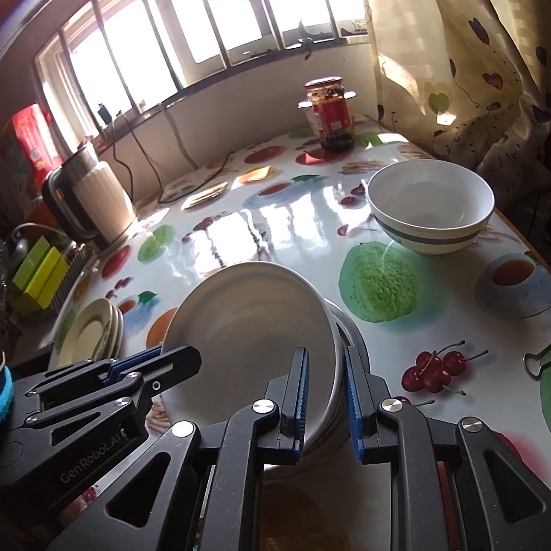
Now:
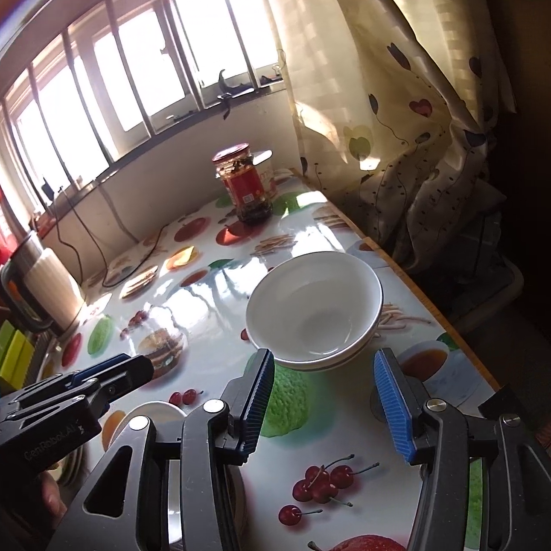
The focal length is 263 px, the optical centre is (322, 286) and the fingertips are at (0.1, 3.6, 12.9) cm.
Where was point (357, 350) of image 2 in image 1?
[468, 236]
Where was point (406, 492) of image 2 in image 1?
[516, 383]
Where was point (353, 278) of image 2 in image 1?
[460, 183]
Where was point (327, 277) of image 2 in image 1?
[434, 180]
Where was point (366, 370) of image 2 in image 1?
[469, 267]
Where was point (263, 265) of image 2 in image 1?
[354, 182]
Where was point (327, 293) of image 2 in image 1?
[435, 195]
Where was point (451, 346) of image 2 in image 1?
[536, 261]
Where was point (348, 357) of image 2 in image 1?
[461, 239]
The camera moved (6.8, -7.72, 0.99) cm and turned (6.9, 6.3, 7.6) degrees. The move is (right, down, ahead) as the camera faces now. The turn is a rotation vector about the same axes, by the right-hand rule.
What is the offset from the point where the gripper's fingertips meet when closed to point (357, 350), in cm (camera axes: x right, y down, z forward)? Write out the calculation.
Match in image 1: (468, 236)
Lens distortion: too large to triangulate
Depth ~ 17.4 cm
Right of the camera = (x - centre x) * depth / focal length = (357 - 322) * 17.4 / 263 = 2.3 cm
Down from the camera = (y - centre y) * depth / focal length = (350 - 286) * 17.4 / 263 = 4.2 cm
From the fingertips = (right, down, depth) - fingertips = (2.3, 4.2, 17.4) - (0.1, 3.6, 12.9) = (2.2, 0.6, 4.5) cm
Is that point where the fingertips would close? no
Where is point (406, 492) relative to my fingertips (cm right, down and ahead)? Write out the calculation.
Match in image 1: (516, 383)
Lens distortion: too large to triangulate
Depth ~ 13.5 cm
Right of the camera ~ 5.9 cm
Down from the camera ~ 14.4 cm
From the fingertips = (right, down, depth) - fingertips = (5.9, 14.4, 13.5) - (0.1, 3.6, 12.9) = (5.8, 10.8, 0.6) cm
Is that point where the fingertips would close? no
